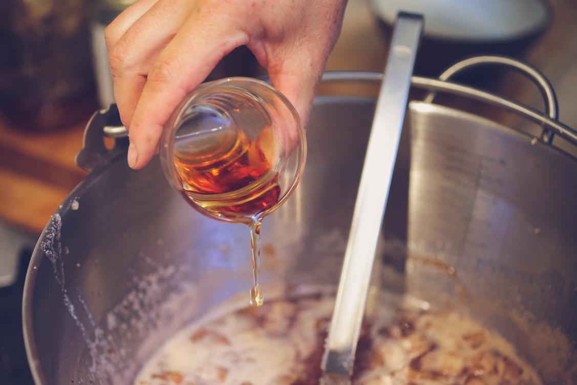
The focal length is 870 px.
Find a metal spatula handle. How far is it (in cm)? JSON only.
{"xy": [371, 201], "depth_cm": 43.5}
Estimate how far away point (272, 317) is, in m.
0.514
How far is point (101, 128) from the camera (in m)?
0.416
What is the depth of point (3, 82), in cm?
59.6
